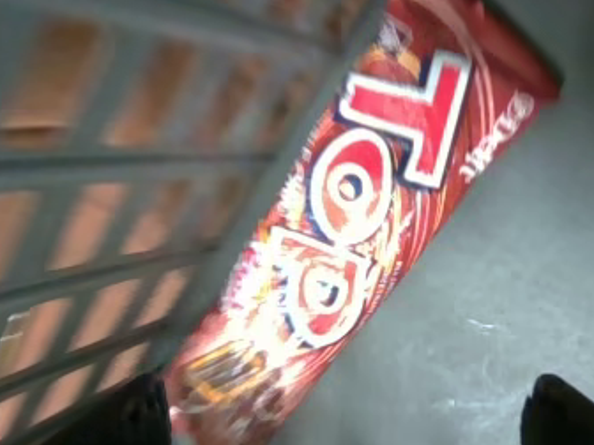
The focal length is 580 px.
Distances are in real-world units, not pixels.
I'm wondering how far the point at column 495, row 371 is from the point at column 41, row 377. Looks like 5.0 in.
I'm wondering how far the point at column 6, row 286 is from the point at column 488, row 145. Looks like 4.5 in.
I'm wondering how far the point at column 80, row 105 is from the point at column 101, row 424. Looks like 2.1 in.
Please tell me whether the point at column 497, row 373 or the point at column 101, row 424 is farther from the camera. I'd go with the point at column 497, row 373.
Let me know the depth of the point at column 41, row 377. I'd estimate 6.3 in.
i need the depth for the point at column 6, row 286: It's 4.8 in away.
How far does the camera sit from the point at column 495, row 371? Depth: 6.6 in.
